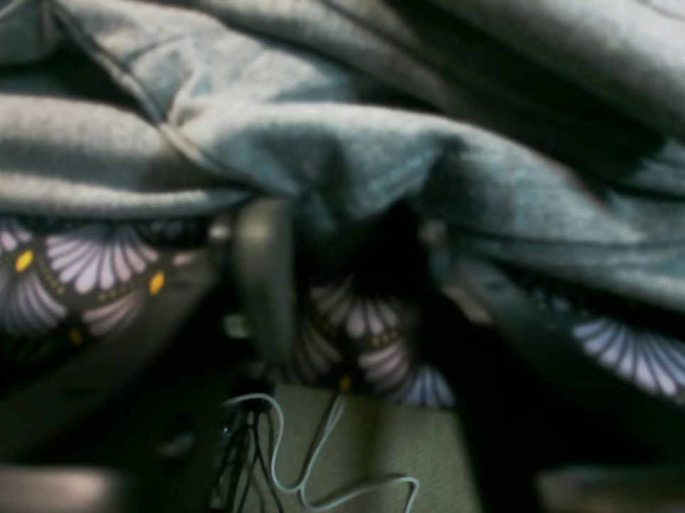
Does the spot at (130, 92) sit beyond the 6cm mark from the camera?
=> Yes
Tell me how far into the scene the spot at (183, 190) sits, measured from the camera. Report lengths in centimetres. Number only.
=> 9.6
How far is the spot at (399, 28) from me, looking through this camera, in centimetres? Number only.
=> 9.3
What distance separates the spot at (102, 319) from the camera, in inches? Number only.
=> 4.3
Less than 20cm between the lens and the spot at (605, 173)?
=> Yes
